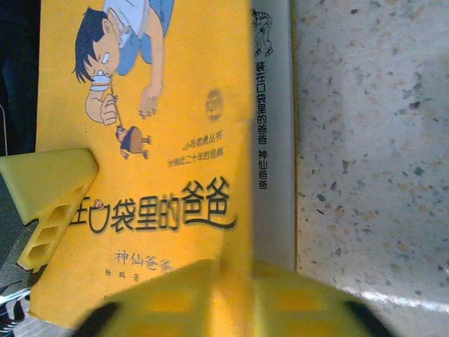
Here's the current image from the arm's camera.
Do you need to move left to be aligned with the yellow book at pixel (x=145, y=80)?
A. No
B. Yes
B.

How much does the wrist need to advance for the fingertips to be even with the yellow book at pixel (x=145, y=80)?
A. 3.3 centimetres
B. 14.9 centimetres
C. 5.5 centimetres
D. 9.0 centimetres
C.

